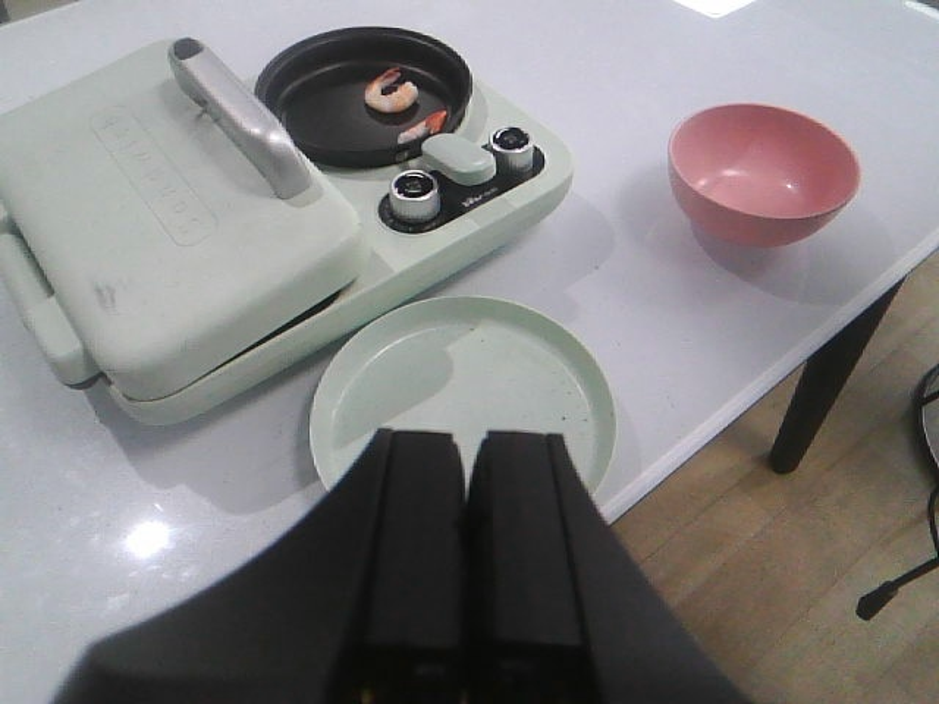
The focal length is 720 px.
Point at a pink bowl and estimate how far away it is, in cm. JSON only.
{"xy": [760, 175], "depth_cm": 57.6}
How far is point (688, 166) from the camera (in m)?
0.584
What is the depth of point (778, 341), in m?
0.499
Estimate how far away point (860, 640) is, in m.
1.119
